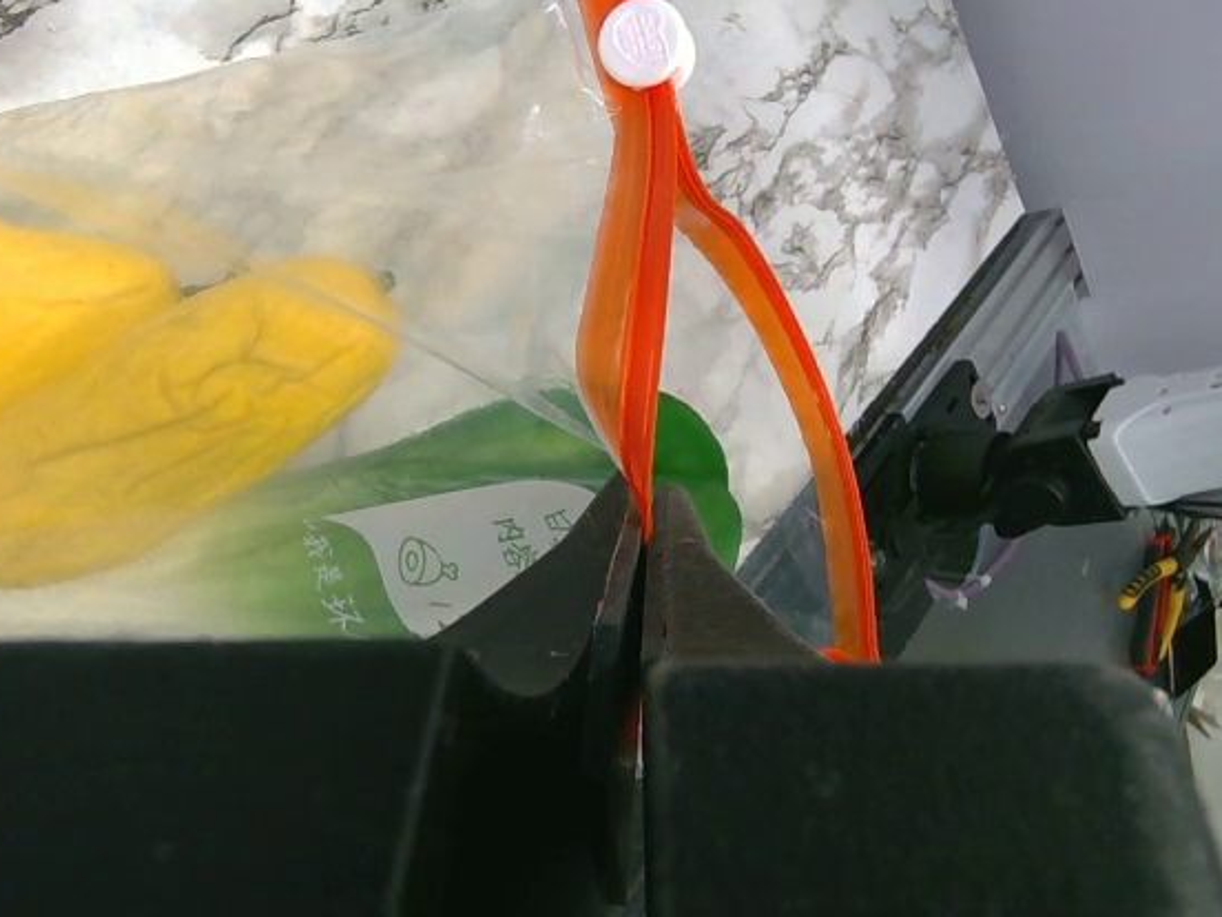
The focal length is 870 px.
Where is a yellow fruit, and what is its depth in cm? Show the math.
Pixel: (200, 402)
Endpoints: (118, 342), (217, 502)
Apparent span = sqrt((217 - 118)^2 + (502 - 342)^2) = 188 px
True span: about 5.5 cm
Depth = focal length * true span / apparent span = 870 * 5.5 / 188 = 25.5 cm
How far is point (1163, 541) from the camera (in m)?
0.889
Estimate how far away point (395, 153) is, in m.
0.365
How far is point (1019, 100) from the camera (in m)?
0.712
